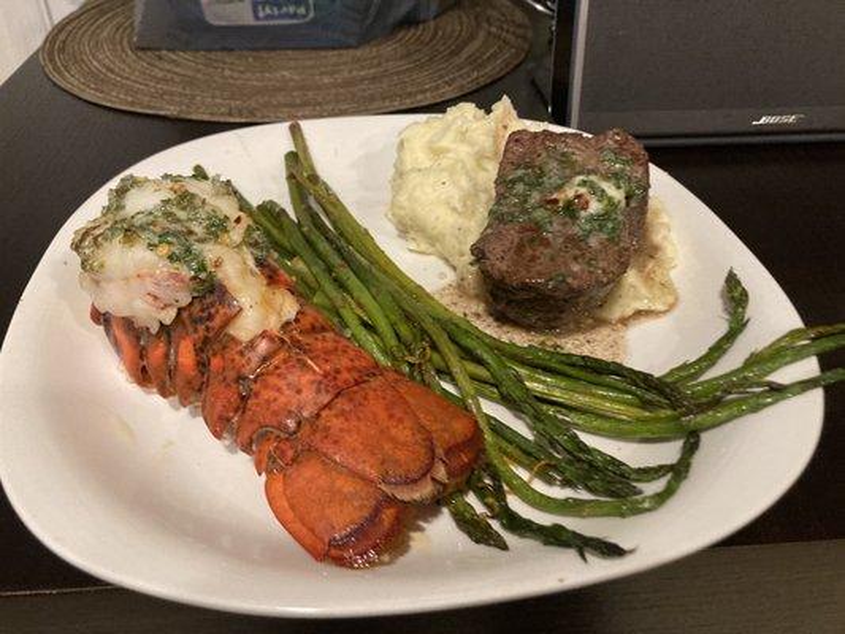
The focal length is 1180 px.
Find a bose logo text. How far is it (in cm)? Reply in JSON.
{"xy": [777, 119], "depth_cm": 59.2}
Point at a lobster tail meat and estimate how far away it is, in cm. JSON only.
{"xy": [267, 370], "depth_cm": 42.4}
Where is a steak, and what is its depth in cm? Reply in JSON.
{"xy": [562, 224], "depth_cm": 44.7}
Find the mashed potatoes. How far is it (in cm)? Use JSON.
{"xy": [466, 198], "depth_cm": 49.3}
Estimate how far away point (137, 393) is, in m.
0.441
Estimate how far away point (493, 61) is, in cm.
67.9
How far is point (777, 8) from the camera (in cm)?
55.3
